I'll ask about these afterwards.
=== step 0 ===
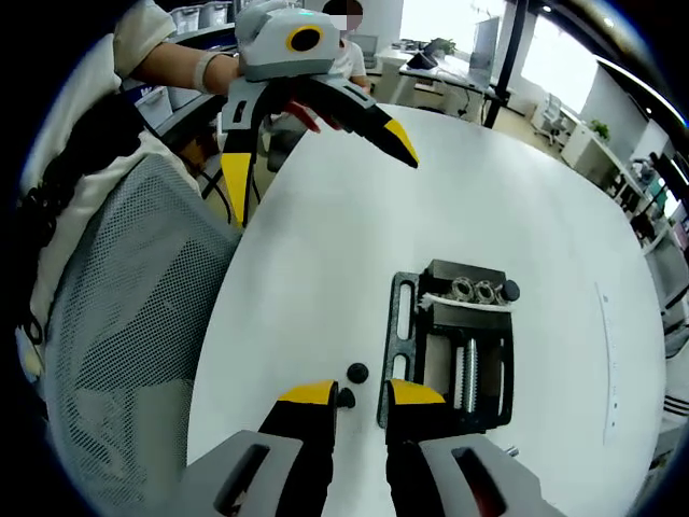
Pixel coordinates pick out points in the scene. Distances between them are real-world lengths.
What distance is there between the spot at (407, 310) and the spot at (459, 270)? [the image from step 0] It's about 0.063 m.
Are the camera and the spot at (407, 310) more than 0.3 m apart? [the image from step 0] no
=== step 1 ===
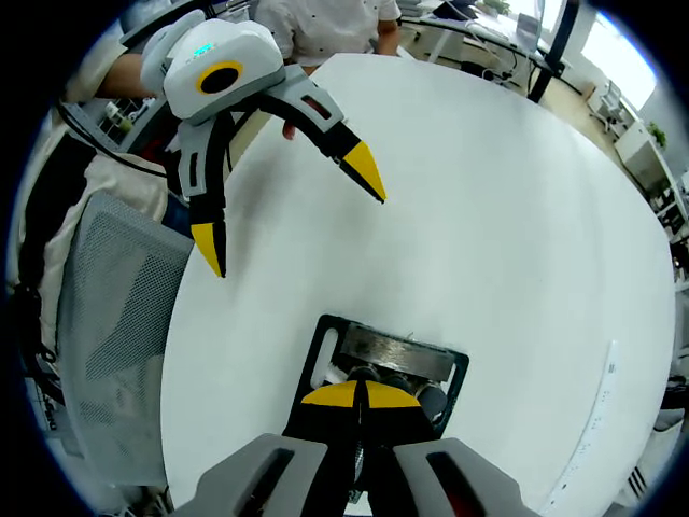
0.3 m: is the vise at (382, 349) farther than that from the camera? no
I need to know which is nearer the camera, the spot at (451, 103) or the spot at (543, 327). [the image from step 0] Should be the spot at (543, 327).
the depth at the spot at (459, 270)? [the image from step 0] Somewhere near 0.189 m.
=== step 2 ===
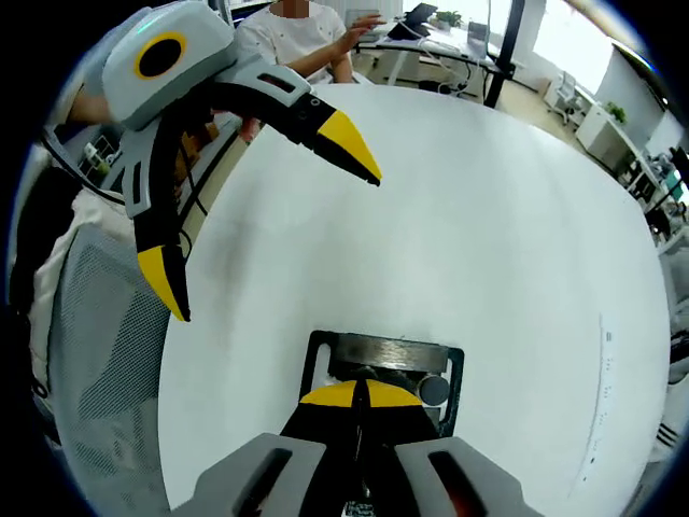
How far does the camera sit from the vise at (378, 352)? Roughly 0.149 m from the viewpoint.
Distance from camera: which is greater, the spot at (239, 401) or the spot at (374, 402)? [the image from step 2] The spot at (239, 401) is the farther one.
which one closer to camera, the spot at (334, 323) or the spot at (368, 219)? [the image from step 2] Closer: the spot at (334, 323)
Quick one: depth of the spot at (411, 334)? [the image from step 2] The spot at (411, 334) sits about 0.195 m away.
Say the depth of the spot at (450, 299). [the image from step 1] I'd estimate 0.196 m.
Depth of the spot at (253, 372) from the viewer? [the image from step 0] 0.184 m from the camera.
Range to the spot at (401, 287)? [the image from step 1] The camera is 0.202 m from the spot at (401, 287).
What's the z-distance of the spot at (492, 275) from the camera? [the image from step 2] Looks like 0.213 m.
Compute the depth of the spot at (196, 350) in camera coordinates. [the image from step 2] Its depth is about 0.191 m.
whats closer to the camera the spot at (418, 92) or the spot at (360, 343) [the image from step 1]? It's the spot at (360, 343).
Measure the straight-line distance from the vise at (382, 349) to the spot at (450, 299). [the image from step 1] My estimate is 0.088 m.
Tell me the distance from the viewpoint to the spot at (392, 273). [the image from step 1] Maybe 0.206 m.
